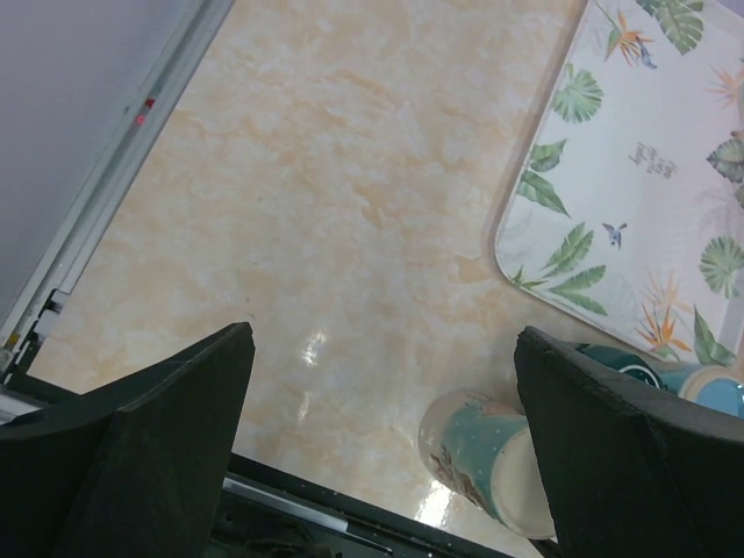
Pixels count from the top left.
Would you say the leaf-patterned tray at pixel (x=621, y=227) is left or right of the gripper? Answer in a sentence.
To grasp the leaf-patterned tray, the jaws have to slide right.
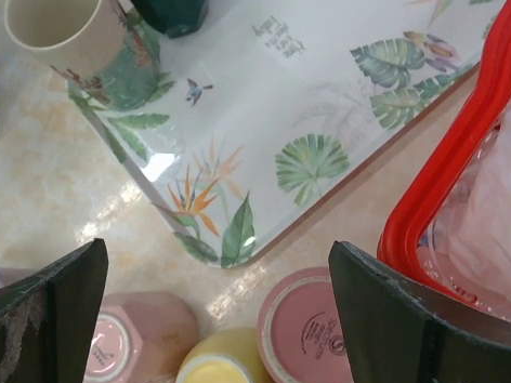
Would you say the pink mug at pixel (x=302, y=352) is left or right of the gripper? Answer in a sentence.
To grasp the pink mug at pixel (x=302, y=352), the jaws have to slide right.
